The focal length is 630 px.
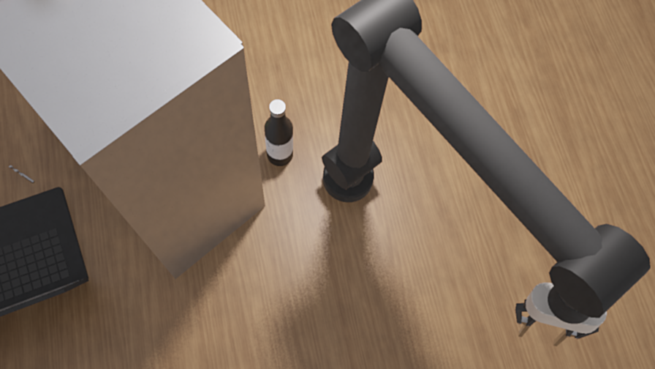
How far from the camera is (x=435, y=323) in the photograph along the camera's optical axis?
4.323 feet

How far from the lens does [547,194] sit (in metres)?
0.828

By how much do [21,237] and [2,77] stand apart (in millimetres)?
403

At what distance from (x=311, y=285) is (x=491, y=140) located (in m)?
0.621

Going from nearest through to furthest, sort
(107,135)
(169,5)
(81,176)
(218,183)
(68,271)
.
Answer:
(107,135) < (169,5) < (218,183) < (68,271) < (81,176)

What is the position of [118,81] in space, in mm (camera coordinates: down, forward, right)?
(-126, 776, -257)

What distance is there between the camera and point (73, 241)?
1.329 meters

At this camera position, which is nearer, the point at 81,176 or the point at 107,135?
the point at 107,135

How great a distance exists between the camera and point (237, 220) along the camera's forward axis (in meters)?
1.325

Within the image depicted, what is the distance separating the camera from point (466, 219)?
1.402 m

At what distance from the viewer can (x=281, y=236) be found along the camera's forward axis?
1.367m

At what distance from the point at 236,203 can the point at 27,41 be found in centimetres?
53.4

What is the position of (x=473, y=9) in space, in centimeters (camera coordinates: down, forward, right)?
(-44.3, 160.0, 37.0)

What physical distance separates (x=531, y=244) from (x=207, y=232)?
0.703 metres

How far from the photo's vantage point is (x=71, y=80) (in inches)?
30.46

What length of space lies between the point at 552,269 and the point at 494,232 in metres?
0.549

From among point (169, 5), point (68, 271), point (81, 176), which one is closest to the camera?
point (169, 5)

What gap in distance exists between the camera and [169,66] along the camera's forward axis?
787 millimetres

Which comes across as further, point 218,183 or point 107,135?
point 218,183

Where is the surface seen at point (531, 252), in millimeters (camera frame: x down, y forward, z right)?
(148, 1382, 446)

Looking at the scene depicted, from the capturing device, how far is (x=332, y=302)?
132.2 centimetres

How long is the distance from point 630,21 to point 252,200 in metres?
1.078
